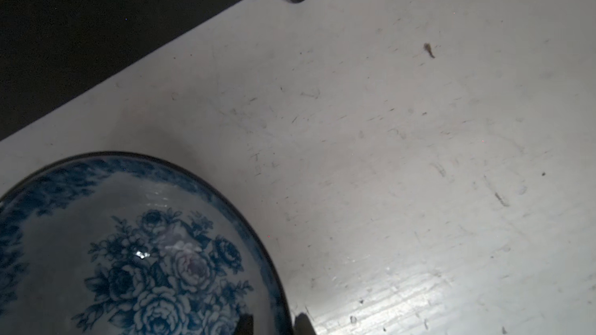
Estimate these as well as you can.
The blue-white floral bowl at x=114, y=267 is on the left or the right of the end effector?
left
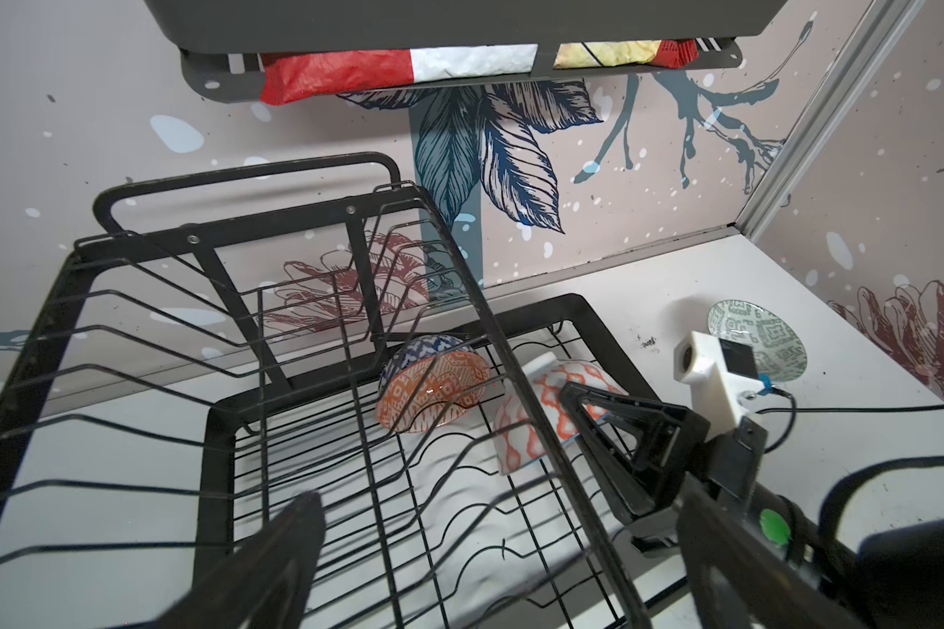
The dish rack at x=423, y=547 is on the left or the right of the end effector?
left
